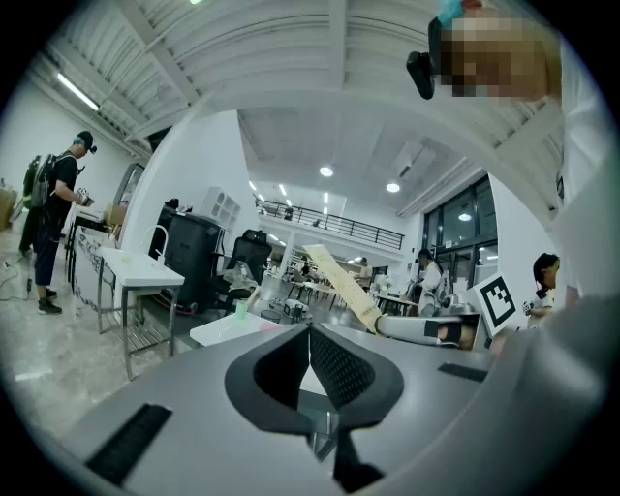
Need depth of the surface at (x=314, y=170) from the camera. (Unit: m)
6.585 meters
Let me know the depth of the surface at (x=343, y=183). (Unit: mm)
6695 millimeters
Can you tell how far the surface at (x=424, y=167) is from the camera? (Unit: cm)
396.0 centimeters
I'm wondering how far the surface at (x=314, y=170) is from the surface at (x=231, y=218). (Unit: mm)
4949 millimeters
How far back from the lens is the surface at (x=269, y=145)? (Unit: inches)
229.7 inches
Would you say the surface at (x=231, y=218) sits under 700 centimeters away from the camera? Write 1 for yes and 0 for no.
1
